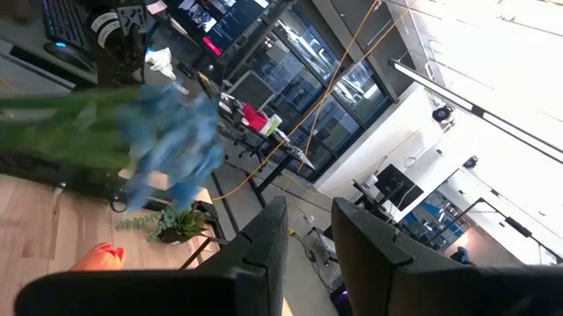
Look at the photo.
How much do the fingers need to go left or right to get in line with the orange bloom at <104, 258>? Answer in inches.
left: 5.5 inches

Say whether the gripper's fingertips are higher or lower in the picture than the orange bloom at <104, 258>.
higher

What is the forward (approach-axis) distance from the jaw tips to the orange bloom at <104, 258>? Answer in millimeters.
around 64 millimeters

